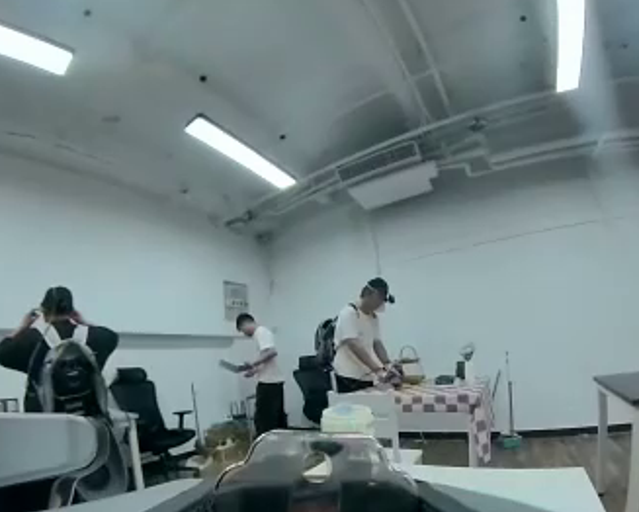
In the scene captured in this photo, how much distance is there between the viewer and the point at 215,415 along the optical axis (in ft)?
10.27

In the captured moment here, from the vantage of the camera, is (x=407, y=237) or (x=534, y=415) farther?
(x=407, y=237)

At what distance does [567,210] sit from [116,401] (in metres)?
4.90

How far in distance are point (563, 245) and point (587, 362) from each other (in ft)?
4.05

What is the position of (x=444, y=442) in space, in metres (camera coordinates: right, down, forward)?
(1.370, 1.925, 2.561)

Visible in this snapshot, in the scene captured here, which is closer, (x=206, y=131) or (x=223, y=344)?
(x=206, y=131)

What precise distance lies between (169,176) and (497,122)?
3544mm

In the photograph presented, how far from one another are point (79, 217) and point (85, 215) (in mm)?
67

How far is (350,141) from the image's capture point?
3411mm

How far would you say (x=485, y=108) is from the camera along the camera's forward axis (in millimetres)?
2353

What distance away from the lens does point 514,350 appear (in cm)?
265.2

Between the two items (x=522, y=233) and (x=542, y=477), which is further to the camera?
(x=522, y=233)

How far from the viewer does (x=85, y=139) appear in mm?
2451

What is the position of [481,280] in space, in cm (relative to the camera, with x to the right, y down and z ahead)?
(179.3, 20.9, 303.4)

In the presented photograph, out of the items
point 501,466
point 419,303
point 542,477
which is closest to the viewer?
point 542,477

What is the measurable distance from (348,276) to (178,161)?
2.49 m

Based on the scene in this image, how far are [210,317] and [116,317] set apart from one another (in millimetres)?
1172

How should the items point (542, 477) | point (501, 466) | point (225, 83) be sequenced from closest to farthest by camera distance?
point (542, 477), point (501, 466), point (225, 83)

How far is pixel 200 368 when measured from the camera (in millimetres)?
3189

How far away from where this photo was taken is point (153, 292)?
298.7cm

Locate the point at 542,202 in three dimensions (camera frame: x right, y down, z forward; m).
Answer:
(2.428, -0.705, 2.876)

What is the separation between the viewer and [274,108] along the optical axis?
2.84m

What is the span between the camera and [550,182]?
2.87 m
